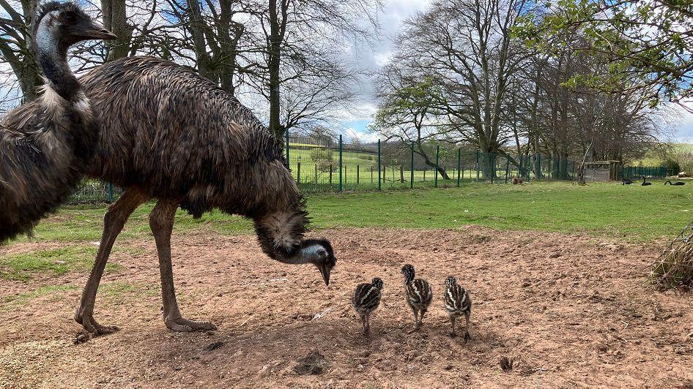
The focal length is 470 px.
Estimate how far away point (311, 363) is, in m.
3.51
